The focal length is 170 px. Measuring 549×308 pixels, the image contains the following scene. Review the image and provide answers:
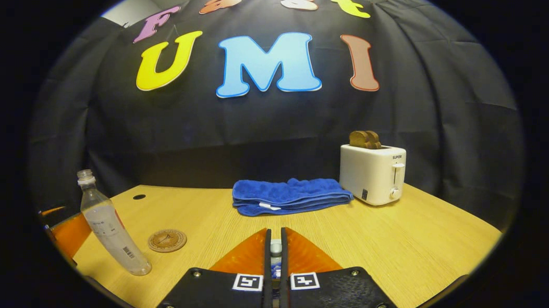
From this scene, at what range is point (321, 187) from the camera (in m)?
0.484

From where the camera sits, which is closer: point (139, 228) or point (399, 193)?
point (139, 228)

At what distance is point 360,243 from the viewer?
0.233m

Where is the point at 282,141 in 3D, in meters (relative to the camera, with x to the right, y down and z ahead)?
(0.029, -0.048, 0.573)

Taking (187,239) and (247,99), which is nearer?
(187,239)

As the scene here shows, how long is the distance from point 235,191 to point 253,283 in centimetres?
43.1

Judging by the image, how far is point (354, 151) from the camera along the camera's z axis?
1.502ft

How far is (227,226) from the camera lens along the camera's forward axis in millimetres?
333

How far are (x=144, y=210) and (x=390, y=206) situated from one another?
70.6 centimetres

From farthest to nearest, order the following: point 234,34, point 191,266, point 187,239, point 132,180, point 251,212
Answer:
point 132,180 > point 234,34 > point 251,212 > point 187,239 > point 191,266

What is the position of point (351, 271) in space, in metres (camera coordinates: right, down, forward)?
(0.043, 0.073, 0.063)

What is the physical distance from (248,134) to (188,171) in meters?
0.285

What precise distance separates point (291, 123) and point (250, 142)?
0.518 ft

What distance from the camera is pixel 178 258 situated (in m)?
0.200

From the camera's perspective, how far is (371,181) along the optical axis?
37.2cm

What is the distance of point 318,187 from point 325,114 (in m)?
0.289

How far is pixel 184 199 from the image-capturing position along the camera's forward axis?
49.3 cm

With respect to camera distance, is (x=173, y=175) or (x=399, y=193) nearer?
(x=399, y=193)

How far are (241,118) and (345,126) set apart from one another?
1.240ft

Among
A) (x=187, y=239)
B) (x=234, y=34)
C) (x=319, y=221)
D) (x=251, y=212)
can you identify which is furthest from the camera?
(x=234, y=34)

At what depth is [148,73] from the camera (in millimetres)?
476

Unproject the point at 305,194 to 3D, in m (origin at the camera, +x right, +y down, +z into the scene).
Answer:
(0.084, 0.126, 0.438)

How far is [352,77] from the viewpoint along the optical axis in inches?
21.95
